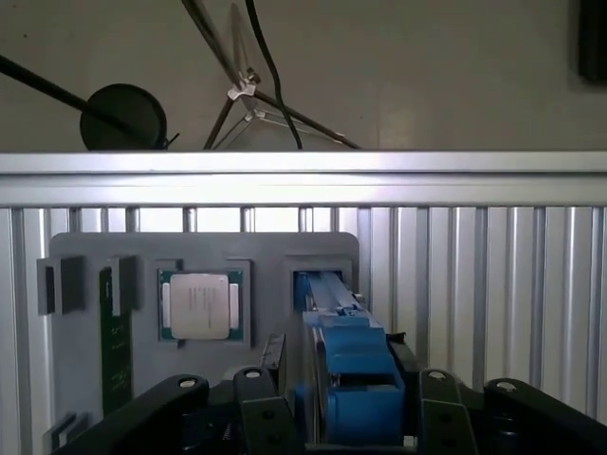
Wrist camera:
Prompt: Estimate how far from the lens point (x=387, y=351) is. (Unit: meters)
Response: 0.117 meters.

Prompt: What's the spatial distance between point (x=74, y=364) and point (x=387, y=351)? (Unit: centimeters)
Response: 23.2 centimeters.

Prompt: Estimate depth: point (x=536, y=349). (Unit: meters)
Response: 0.261 meters.

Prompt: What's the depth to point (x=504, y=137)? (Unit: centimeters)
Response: 106.8 centimeters.

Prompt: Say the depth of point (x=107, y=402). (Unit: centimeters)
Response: 23.0 centimeters.

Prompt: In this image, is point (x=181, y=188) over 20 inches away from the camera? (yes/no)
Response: No.

